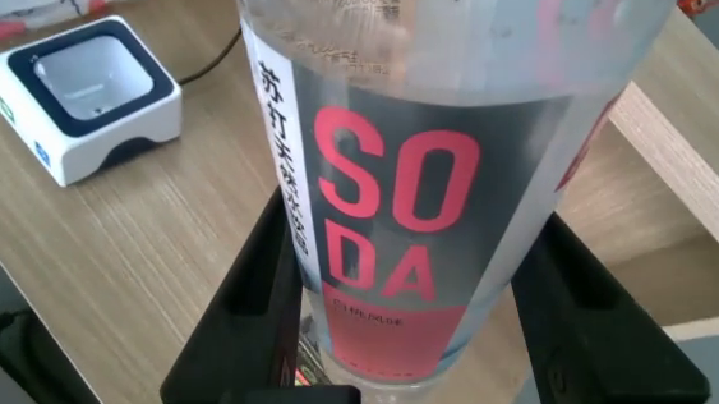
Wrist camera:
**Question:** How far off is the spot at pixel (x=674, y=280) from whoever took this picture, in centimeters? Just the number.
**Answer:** 38

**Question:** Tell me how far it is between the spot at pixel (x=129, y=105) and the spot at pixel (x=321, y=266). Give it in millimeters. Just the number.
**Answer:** 312

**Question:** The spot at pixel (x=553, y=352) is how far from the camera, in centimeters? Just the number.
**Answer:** 8

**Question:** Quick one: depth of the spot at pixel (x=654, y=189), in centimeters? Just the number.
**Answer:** 42

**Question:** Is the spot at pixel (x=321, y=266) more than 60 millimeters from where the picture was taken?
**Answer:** Yep.

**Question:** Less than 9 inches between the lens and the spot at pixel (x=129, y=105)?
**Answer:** Nope.

